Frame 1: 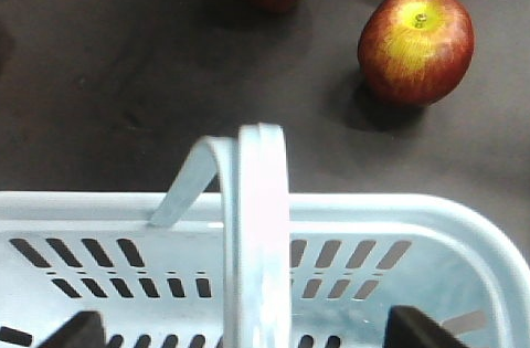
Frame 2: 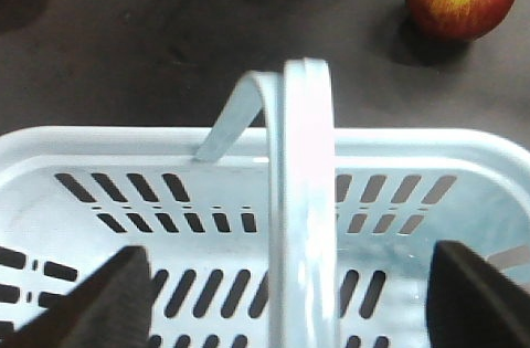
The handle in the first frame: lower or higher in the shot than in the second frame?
lower
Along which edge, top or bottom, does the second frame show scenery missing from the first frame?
bottom
